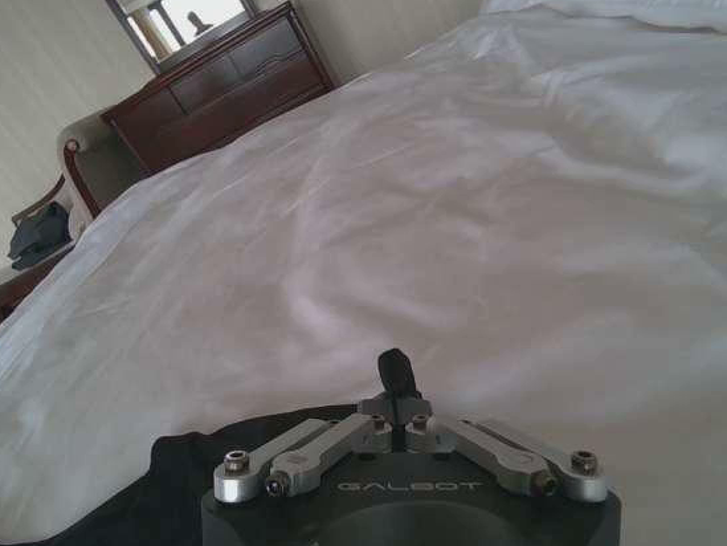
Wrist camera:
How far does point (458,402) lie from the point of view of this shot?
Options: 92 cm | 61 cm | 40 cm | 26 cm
26 cm
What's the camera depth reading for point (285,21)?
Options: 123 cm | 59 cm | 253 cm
253 cm
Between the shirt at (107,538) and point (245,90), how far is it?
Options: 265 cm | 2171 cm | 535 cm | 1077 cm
265 cm
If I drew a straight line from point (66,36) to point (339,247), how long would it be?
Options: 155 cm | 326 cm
326 cm
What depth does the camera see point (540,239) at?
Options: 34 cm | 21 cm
34 cm
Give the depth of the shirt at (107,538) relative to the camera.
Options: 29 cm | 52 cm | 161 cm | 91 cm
29 cm
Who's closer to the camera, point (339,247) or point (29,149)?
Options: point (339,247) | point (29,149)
point (339,247)
